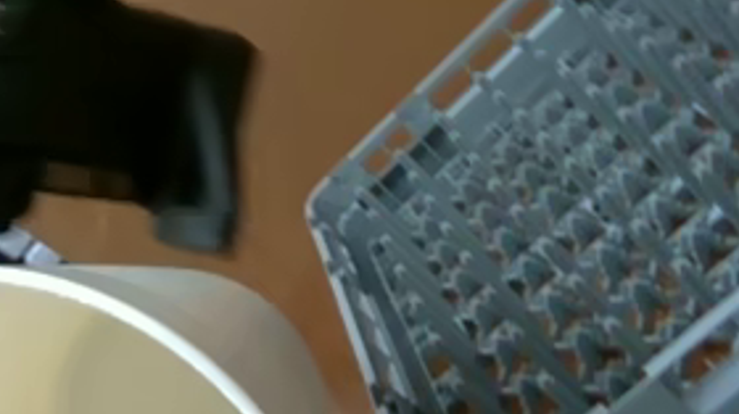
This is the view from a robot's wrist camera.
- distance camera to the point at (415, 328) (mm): 764
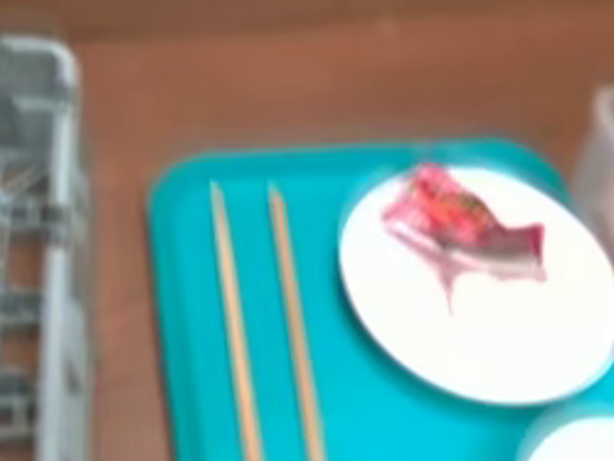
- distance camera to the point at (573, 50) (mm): 736
